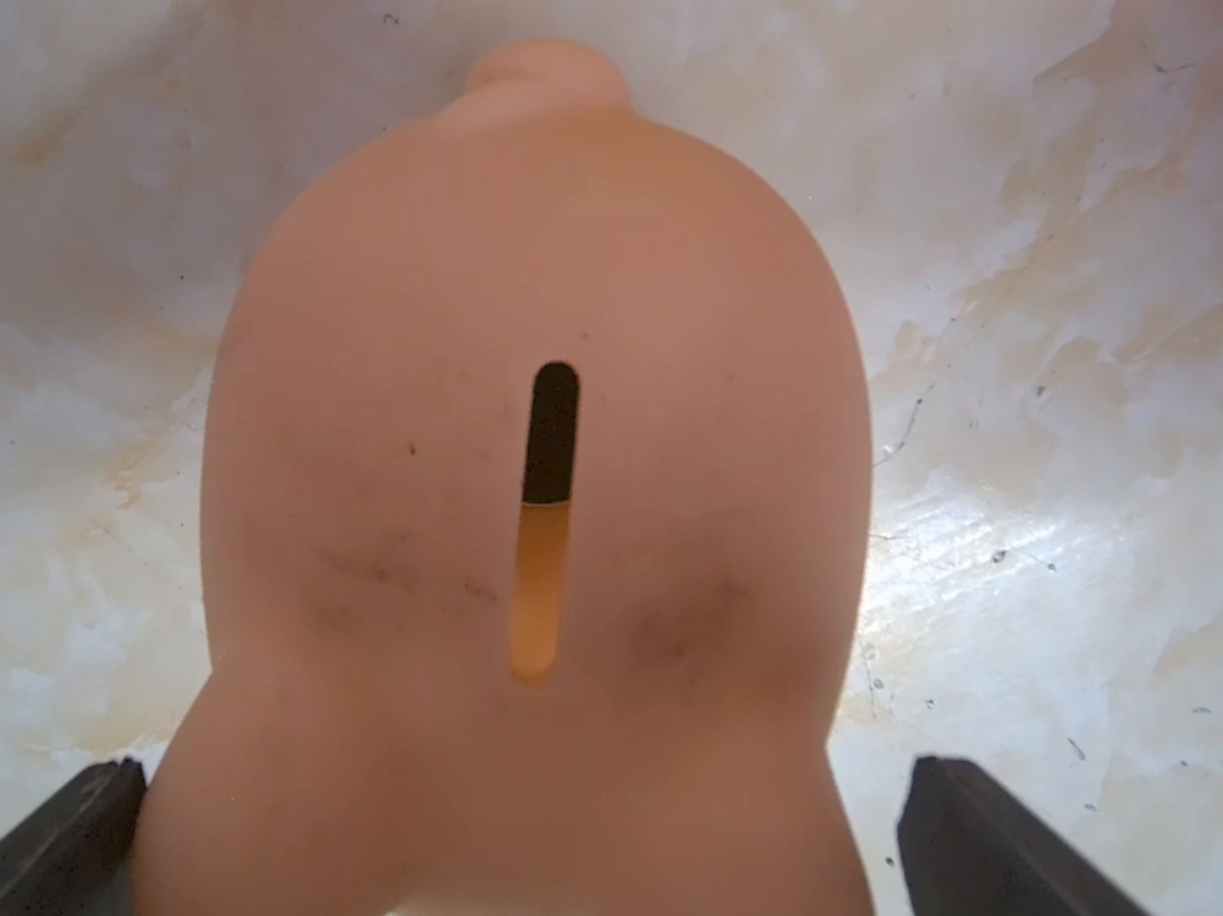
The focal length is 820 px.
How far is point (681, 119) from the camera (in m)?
0.181
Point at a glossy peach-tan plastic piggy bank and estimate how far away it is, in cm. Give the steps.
Pixel: (417, 359)
Opposite edges: (202, 480), (861, 586)
Size in the image = sqrt((861 - 202)^2 + (586 - 480)^2) = 667 px
Actual size: about 7.9 cm
Distance = focal length * actual size / size in the image = 820 * 7.9 / 667 = 9.7 cm
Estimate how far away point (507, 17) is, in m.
0.179
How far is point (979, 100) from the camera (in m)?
0.179
